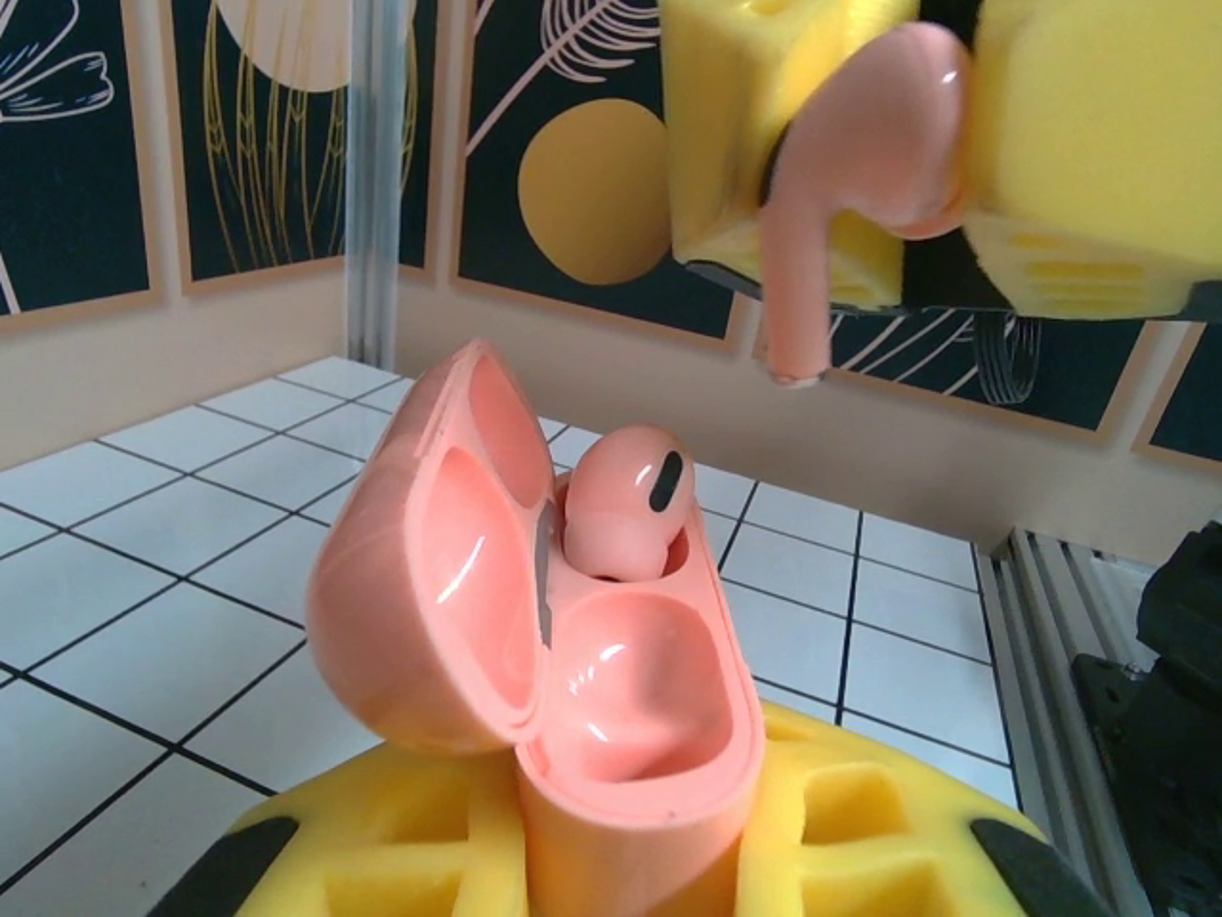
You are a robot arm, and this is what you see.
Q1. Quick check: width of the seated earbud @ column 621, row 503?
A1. Maybe 17 millimeters.

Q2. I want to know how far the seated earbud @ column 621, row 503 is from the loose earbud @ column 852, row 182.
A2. Straight line: 47 millimeters.

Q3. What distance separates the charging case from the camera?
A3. I'd estimate 85 millimeters.

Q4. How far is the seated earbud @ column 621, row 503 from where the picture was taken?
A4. It's roughly 97 millimeters from the lens.

